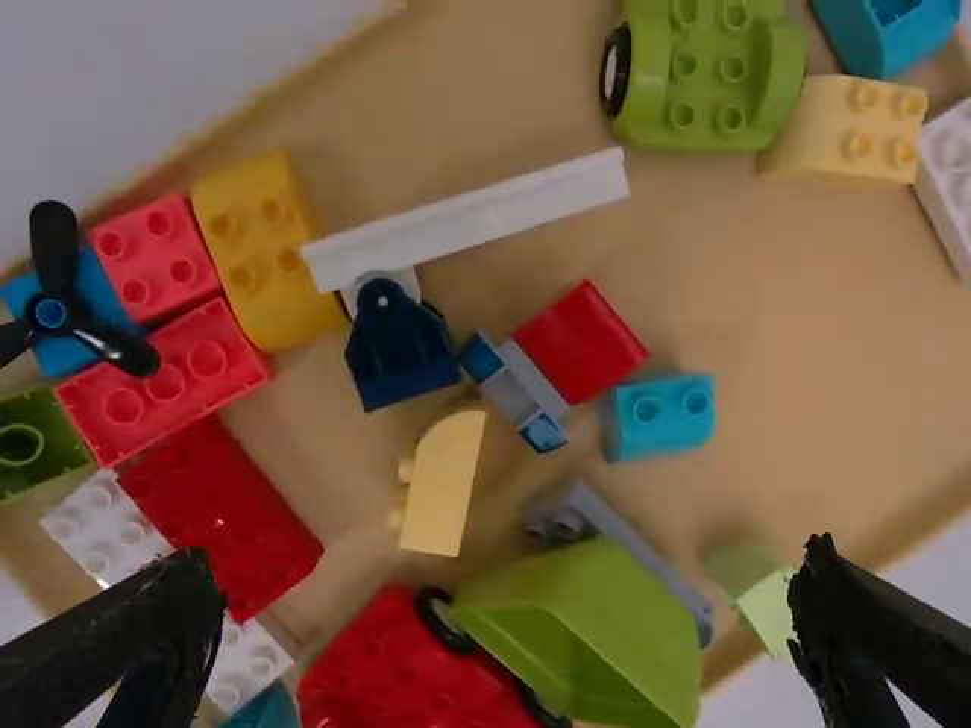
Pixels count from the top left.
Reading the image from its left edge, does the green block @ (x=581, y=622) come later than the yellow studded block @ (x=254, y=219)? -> yes
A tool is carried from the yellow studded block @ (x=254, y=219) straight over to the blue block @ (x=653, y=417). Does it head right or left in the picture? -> right
